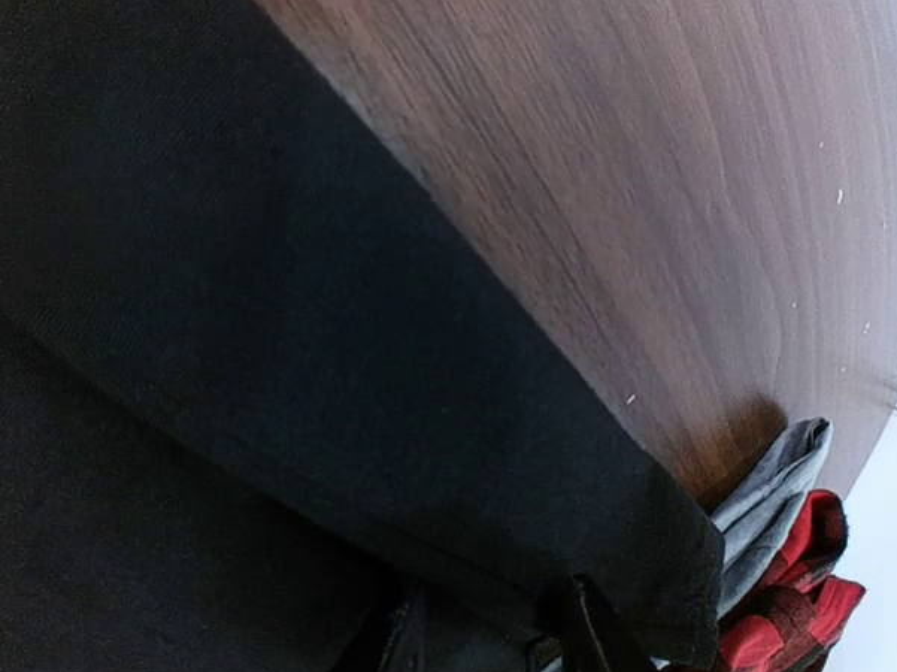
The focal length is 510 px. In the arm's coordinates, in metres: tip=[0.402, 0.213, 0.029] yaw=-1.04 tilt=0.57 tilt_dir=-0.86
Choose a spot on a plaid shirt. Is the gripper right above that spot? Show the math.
Plaid shirt: pixel (778, 638)
Going straight down, the gripper lands at: (473, 578)
Gap right in the image ≈ 0.089 m
Gap up in the image ≈ -0.058 m
Image right, in the arm's axes = (cos(yaw), sin(yaw)) = (cos(-1.04), sin(-1.04)) = (0.506, -0.862)
Image up, in the arm's axes = (-sin(yaw), cos(yaw)) = (0.862, 0.506)
Move = gap right * image right + gap up * image up = 0.089 * (0.506, -0.862) + (-0.058) * (0.862, 0.506) = (-0.005, -0.106) m
Target = tip + move = (0.402, 0.213) + (-0.005, -0.106) = (0.397, 0.107) m
Distance to move = sqrt((-0.005)^2 + (-0.106)^2) = 0.106 m
Lined up (within 0.02 m)? 0.106 >= 0.02, so no
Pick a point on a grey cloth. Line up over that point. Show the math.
Grey cloth: pixel (754, 520)
Going straight down, the gripper lands at: (473, 578)
Gap right in the image ≈ 0.109 m
Gap up in the image ≈ -0.035 m, ignoring height (the point only appears above the landing spot because of the viewpoint)
Image right, in the arm's axes = (cos(yaw), sin(yaw)) = (cos(-1.04), sin(-1.04)) = (0.506, -0.862)
Image up, in the arm's axes = (-sin(yaw), cos(yaw)) = (0.862, 0.506)
Move = gap right * image right + gap up * image up = 0.109 * (0.506, -0.862) + (-0.035) * (0.862, 0.506) = (0.025, -0.112) m
Target = tip + move = (0.402, 0.213) + (0.025, -0.112) = (0.427, 0.101) m
Distance to move = sqrt(0.025^2 + (-0.112)^2) = 0.115 m
Lined up already (within 0.02 m)? 0.115 >= 0.02, so no
